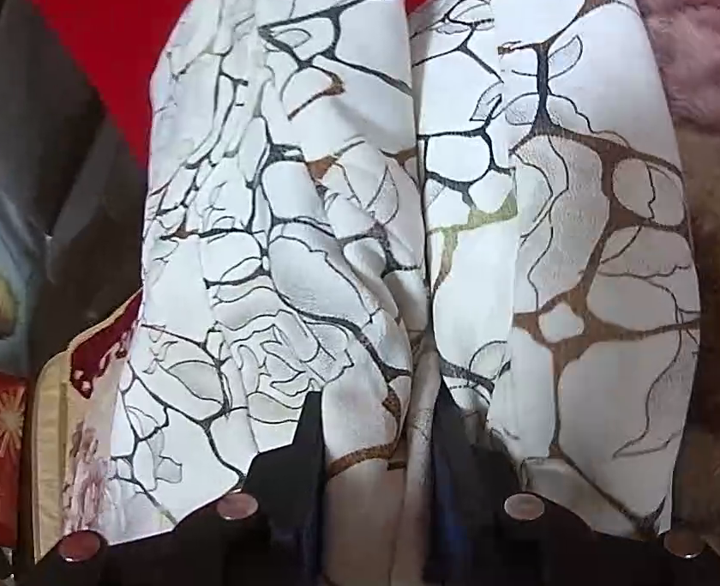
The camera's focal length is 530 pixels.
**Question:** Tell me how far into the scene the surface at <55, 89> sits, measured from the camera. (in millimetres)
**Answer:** 522

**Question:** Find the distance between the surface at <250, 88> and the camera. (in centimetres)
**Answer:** 15.3

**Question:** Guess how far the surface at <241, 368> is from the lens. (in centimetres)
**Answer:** 13.5

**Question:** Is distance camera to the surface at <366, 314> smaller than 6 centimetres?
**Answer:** No.

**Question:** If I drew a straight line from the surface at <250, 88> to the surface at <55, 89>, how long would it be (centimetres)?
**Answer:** 52.6

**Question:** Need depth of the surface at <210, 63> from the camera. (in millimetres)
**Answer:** 165

